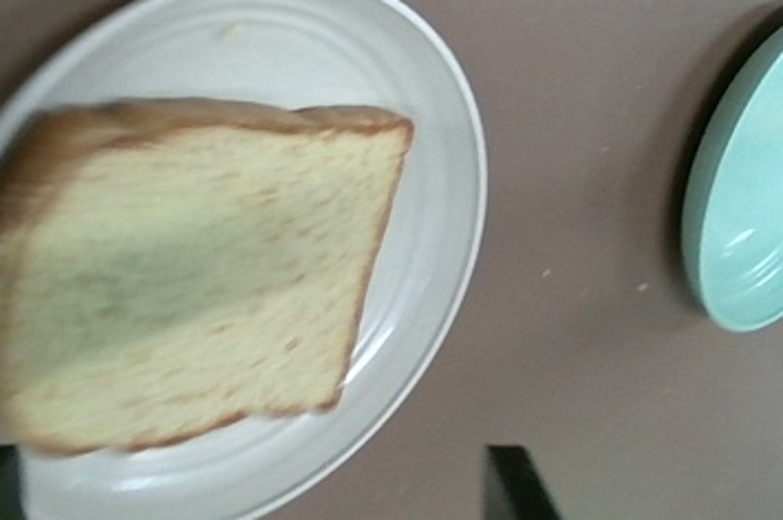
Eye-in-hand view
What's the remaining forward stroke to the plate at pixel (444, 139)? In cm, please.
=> That'd be 16.2 cm.
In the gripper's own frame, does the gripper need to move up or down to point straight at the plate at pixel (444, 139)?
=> The gripper should go up.
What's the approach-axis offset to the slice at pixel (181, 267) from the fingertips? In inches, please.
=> Roughly 3.9 in.
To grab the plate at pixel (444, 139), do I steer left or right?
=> My answer: right.
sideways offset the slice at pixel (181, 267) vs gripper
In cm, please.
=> Around 2.9 cm to the left.
